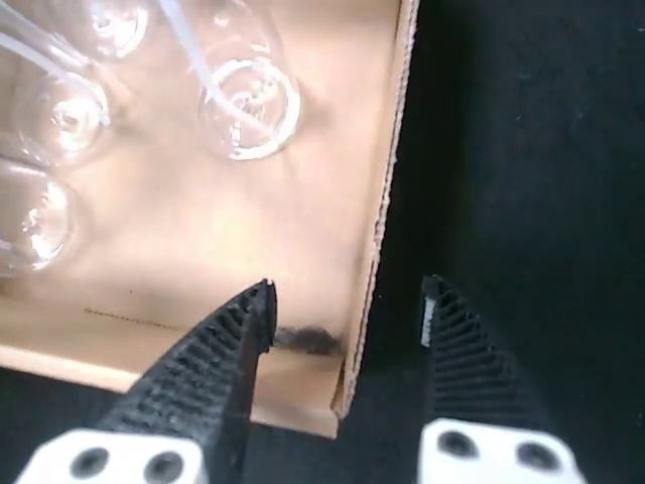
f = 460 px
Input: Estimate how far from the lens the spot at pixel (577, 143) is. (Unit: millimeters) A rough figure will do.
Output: 163
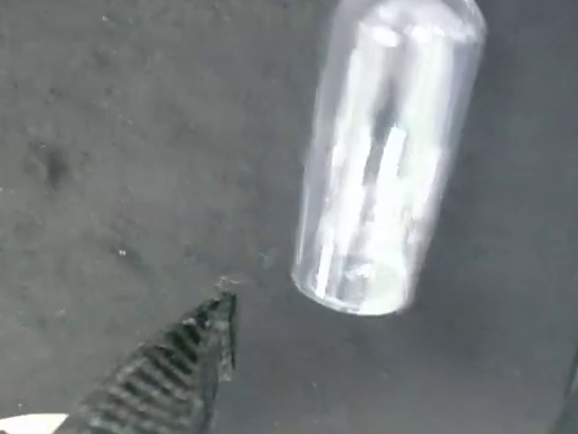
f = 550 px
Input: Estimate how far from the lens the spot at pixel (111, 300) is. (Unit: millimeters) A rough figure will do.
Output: 220
